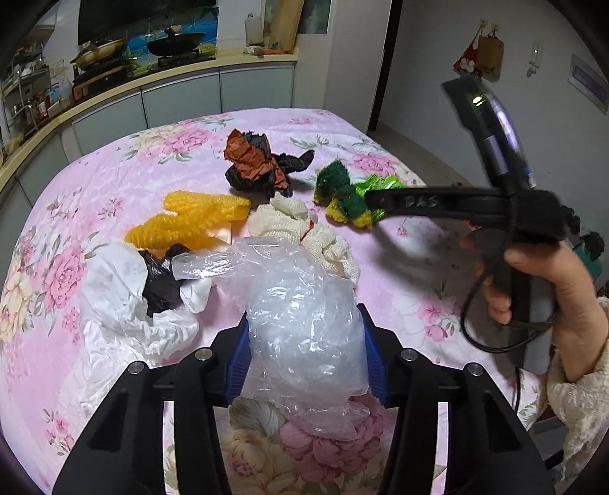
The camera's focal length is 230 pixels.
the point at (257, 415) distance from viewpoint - 11cm
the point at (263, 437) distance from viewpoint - 11cm
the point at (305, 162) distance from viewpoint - 23cm
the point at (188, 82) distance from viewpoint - 72cm
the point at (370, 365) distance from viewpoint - 8cm
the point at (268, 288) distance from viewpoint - 10cm
